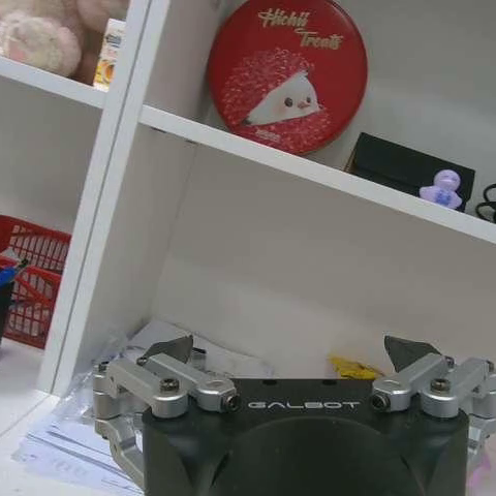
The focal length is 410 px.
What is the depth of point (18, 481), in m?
0.35
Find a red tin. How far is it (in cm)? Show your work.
Position in the image: (287, 75)
Edge pixels: (207, 78), (367, 78)
Span in the image = 367 - 207 = 160 px
Actual span ≈ 21.7 cm
Depth = focal length × actual span / span in the image = 410 × 21.7 / 160 = 55.6 cm
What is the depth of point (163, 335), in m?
0.66
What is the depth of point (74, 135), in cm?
65.7
